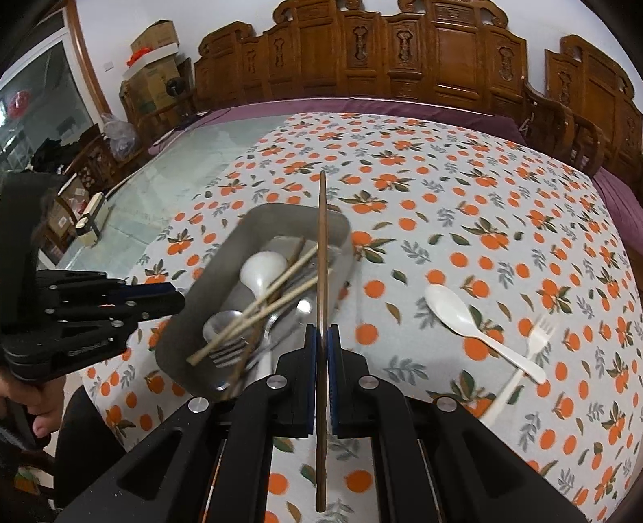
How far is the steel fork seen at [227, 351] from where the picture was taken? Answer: around 8.3 inches
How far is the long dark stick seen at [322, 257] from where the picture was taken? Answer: around 5.5 inches
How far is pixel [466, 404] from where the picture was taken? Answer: around 6.3 inches
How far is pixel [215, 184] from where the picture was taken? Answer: around 17.5 inches
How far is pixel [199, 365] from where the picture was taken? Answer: around 8.6 inches
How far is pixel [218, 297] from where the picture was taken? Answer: around 10.0 inches
